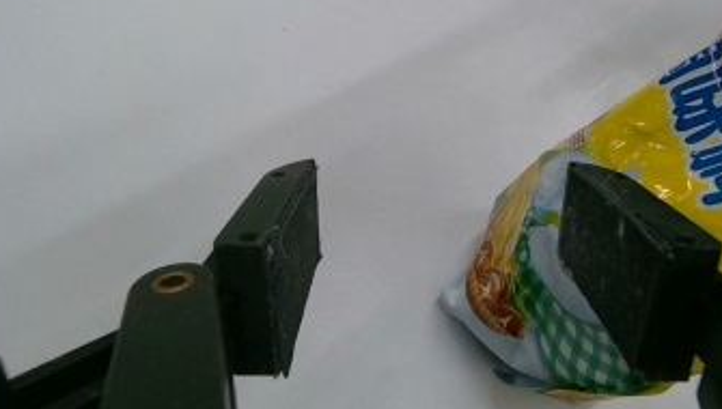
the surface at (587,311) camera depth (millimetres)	132
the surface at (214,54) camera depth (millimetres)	251
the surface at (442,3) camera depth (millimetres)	316
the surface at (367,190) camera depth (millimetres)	231
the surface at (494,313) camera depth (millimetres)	169
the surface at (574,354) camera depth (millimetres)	142
